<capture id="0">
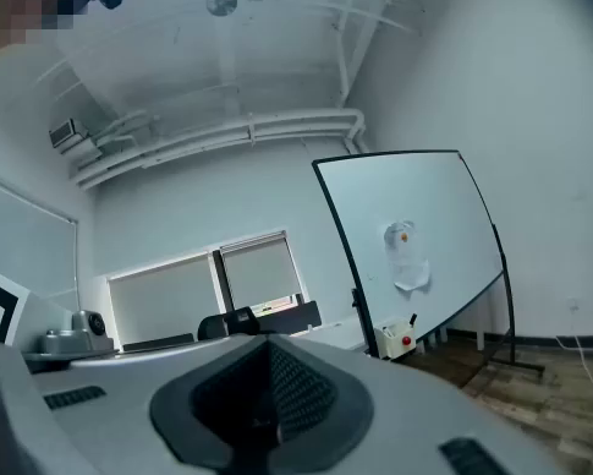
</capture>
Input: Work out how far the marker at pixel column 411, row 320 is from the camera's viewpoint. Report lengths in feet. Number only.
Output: 2.0
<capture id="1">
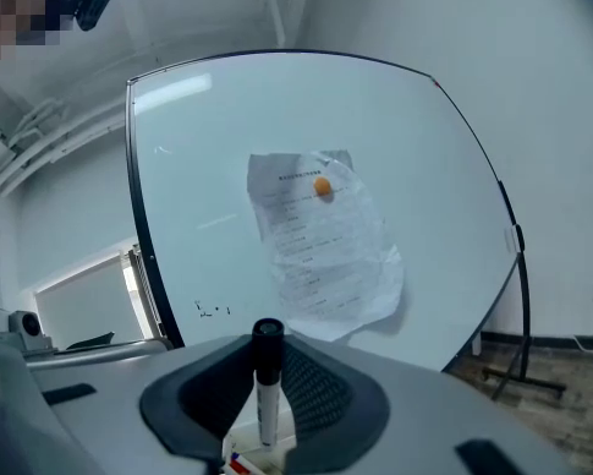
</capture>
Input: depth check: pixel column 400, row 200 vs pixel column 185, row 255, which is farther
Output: pixel column 400, row 200
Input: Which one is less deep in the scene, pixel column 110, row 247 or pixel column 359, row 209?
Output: pixel column 359, row 209
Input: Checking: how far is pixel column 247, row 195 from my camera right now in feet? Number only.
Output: 0.9
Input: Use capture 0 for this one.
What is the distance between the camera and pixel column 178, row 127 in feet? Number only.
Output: 6.1
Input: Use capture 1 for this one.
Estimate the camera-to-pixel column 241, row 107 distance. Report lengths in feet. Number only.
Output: 1.0
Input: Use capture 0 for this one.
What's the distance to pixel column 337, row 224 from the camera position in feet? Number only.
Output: 2.5
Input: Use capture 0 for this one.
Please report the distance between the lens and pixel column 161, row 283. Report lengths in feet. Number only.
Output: 5.1
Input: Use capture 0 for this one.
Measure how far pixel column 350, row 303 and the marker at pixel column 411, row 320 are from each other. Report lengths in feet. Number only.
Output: 4.2
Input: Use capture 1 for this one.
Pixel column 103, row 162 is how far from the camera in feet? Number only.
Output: 3.6
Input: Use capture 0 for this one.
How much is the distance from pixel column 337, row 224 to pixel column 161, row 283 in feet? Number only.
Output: 6.0
